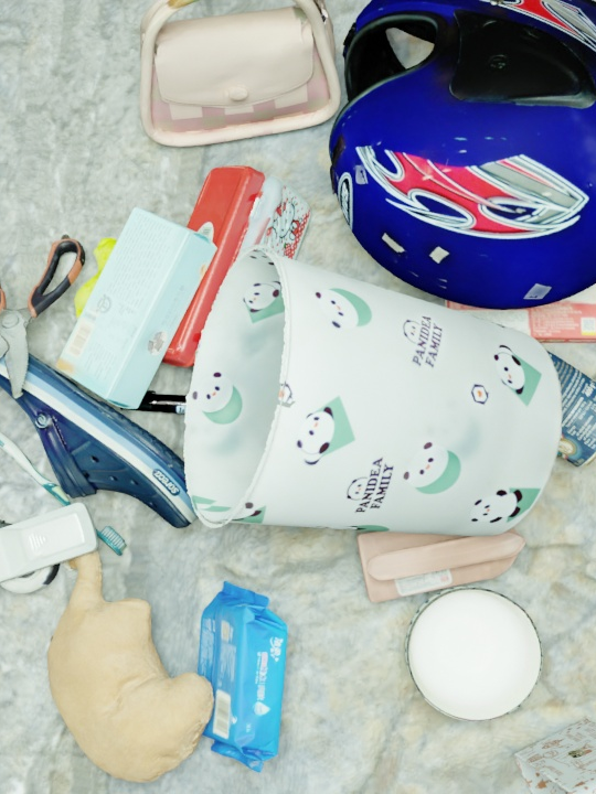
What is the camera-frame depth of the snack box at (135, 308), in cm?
93.6
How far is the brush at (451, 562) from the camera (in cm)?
92.0
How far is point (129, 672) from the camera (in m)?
0.890
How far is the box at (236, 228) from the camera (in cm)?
97.8
